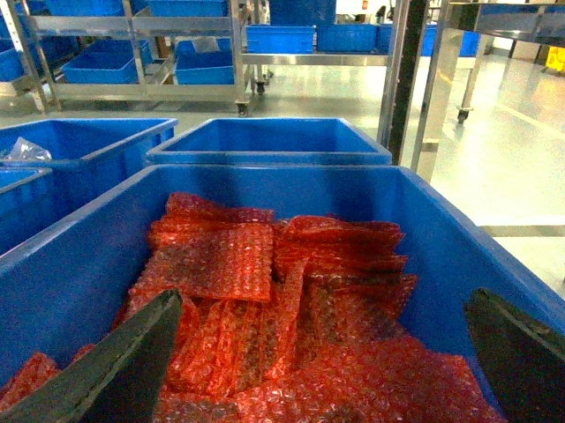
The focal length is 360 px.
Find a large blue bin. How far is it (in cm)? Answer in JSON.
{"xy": [312, 140], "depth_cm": 92.7}
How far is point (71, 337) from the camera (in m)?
0.279
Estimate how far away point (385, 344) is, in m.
0.257
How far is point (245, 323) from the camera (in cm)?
30.1
